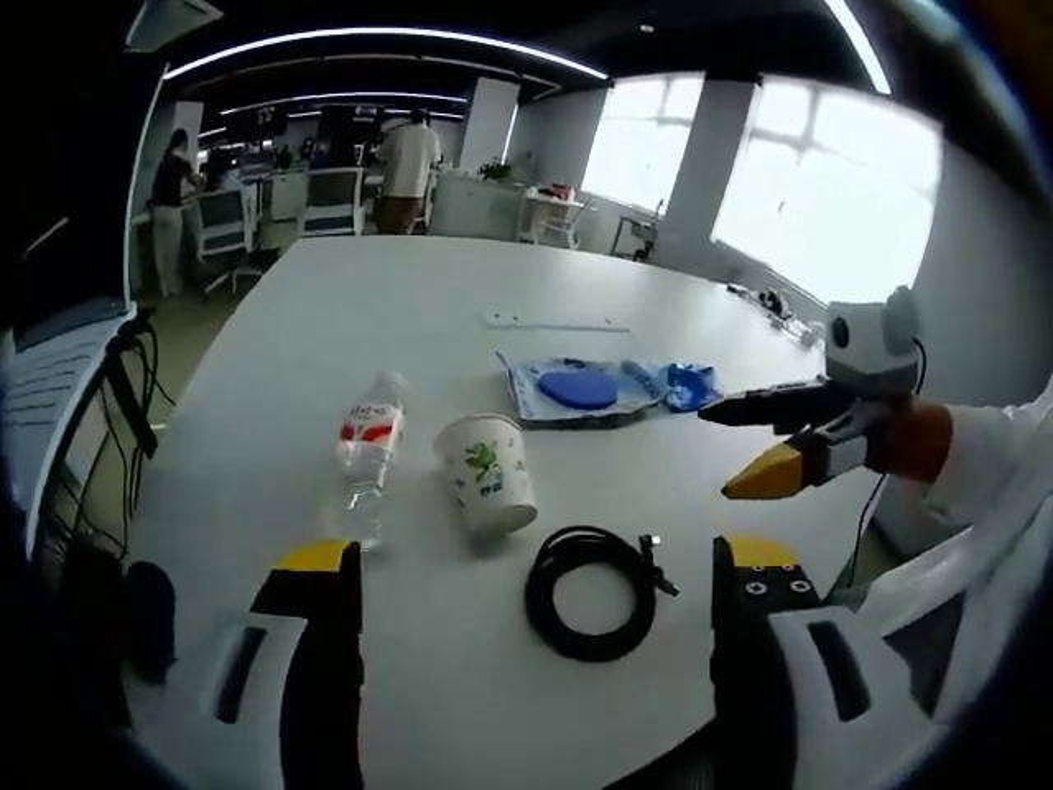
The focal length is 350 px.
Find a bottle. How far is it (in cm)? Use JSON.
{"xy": [371, 428], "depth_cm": 24.6}
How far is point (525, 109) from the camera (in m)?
5.07
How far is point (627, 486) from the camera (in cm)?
33.4
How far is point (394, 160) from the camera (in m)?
2.04
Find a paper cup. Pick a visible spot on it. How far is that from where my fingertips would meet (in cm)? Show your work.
Where the fingertips would meet: at (529, 525), depth ≈ 12.4 cm
Paper cup: at (481, 445), depth ≈ 25.6 cm
Ahead = object depth - fingertip depth = 25.6 - 12.4 = 13.2 cm
Right of the fingertips ≈ -3.9 cm
Down from the fingertips ≈ -1.0 cm
Total distance = √(ahead² + right² + down²) = √(13.2² + (-3.9)² + (-1.0)²) = 13.8 cm
